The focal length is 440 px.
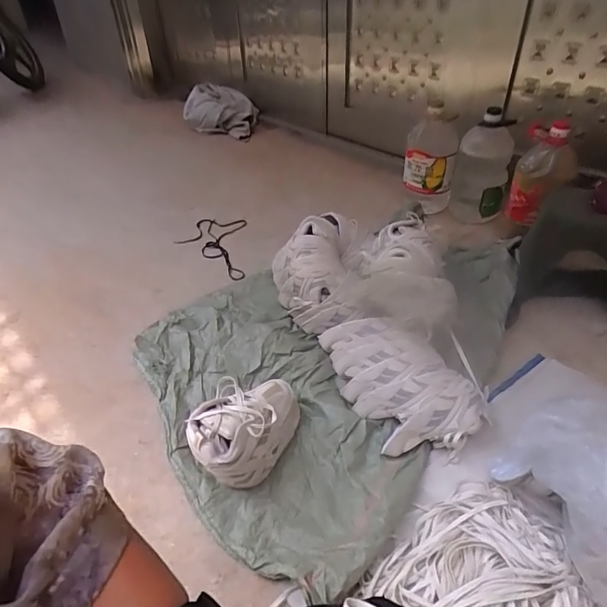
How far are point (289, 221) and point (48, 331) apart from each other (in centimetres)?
80.4

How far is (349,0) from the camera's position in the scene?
79.69 inches

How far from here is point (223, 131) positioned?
230.1 cm

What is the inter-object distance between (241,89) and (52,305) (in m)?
1.56

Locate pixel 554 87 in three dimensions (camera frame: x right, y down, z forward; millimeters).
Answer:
(741, -638, 1310)

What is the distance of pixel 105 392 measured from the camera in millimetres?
1062

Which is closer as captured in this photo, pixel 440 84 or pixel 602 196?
pixel 602 196

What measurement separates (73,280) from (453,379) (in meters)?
1.24

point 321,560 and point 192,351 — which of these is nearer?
point 321,560

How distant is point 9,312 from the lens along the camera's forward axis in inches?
51.29

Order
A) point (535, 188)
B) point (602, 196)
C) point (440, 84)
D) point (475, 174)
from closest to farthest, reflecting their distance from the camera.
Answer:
1. point (602, 196)
2. point (535, 188)
3. point (475, 174)
4. point (440, 84)

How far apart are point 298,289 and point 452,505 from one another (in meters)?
0.57

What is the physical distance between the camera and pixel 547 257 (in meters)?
1.10

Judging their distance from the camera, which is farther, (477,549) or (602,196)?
(602,196)

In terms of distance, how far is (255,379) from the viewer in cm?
99.0

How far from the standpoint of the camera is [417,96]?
1.66m

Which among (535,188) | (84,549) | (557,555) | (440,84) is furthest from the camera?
(440,84)

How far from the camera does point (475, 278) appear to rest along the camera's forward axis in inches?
45.00

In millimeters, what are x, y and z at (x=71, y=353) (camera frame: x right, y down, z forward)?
(-612, 131, 1170)

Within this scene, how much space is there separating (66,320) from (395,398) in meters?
0.96

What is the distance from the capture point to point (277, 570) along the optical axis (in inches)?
26.95

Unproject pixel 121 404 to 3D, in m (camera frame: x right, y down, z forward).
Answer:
(-0.423, 0.236, 1.030)

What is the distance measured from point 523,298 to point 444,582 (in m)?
0.83
